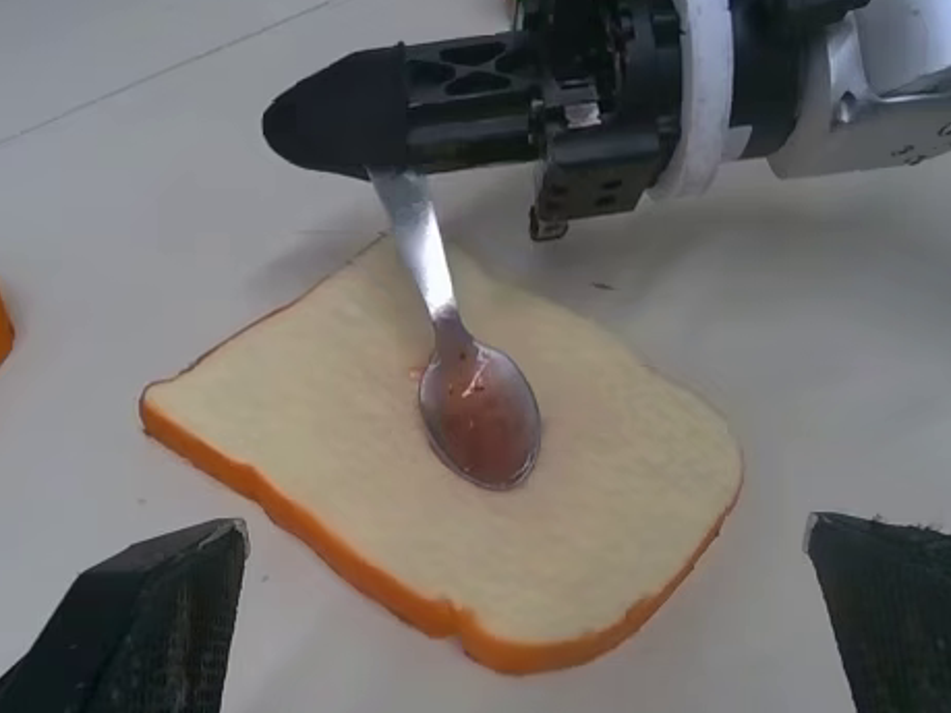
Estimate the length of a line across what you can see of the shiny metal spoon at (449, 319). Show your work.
True size ~ 9.6 cm
Edge pixels: (400, 171), (505, 488)
Apparent size = sqrt((505 - 400)**2 + (488 - 171)**2) = 334 px
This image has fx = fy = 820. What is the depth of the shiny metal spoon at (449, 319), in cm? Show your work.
Depth = focal length * true size / apparent size = 820 * 9.6 / 334 = 23.6 cm
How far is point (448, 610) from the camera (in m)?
0.20
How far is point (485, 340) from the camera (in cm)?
25.2
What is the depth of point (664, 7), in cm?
19.8
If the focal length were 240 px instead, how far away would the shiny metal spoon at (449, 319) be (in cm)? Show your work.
Depth = focal length * true size / apparent size = 240 * 9.6 / 334 = 6.9 cm
